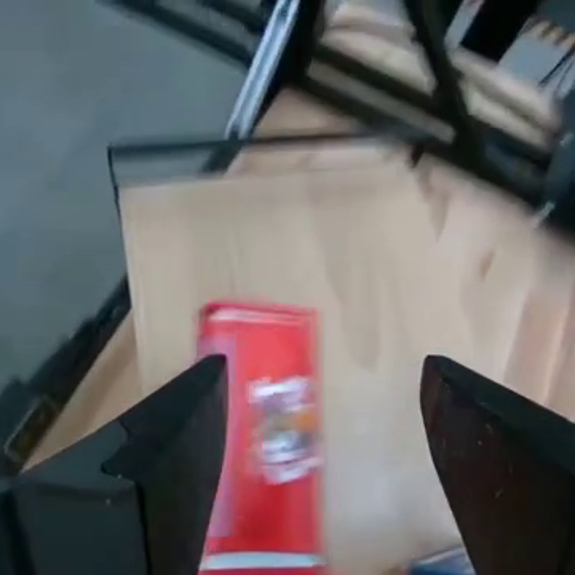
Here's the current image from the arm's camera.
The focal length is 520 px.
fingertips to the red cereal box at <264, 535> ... 2.4 inches
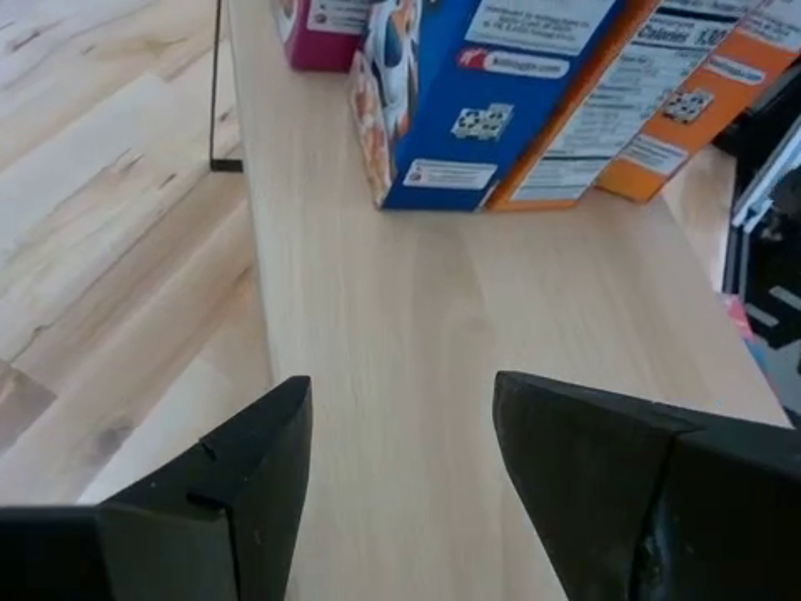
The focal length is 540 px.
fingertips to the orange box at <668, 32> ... 5.3 inches
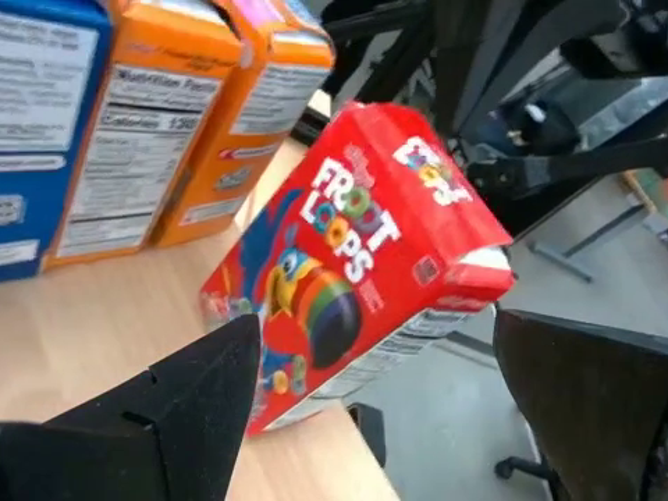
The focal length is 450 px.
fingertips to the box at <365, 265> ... 1.6 inches
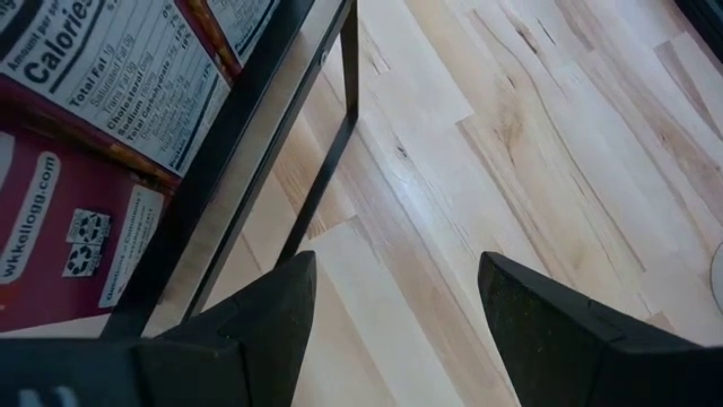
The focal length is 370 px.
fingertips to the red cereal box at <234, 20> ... 3.8 inches
